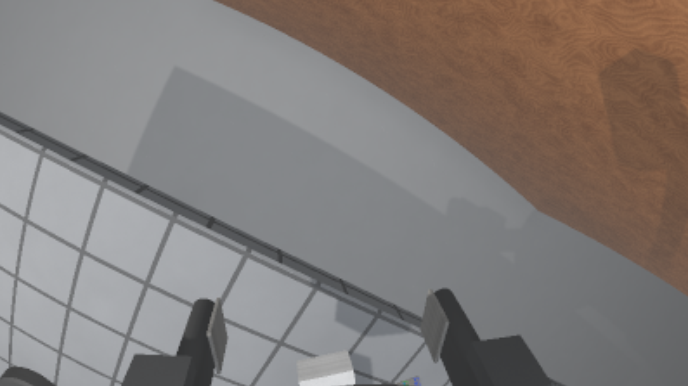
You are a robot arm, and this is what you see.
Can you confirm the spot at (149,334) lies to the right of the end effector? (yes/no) no
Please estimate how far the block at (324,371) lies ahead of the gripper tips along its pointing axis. 2.4 in
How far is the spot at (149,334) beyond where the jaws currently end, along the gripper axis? 3.0 in
